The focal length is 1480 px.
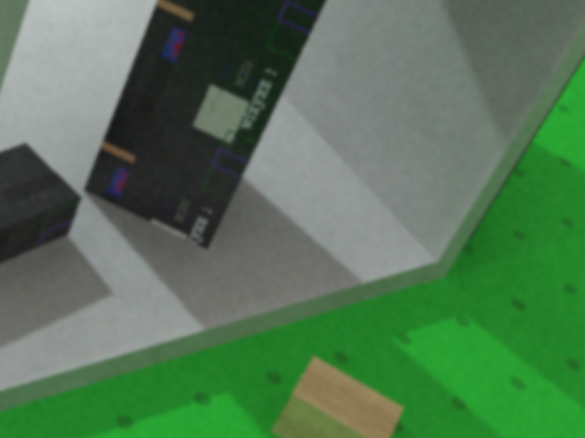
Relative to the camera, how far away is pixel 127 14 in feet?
3.010

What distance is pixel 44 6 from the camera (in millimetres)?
890

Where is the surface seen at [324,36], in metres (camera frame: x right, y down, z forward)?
(0.019, -0.108, 0.879)

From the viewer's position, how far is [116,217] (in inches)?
30.41

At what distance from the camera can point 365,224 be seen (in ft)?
2.786

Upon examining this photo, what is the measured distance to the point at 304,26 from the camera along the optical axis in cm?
69.2

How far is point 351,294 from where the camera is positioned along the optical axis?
811 mm

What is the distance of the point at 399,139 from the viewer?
0.851 meters

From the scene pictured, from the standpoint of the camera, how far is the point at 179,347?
28.84 inches

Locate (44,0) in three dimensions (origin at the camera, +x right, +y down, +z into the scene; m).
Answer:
(-0.151, -0.134, 0.895)

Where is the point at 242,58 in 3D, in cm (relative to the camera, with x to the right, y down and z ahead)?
(-2.4, -7.7, 71.0)

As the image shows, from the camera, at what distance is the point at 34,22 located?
874 millimetres
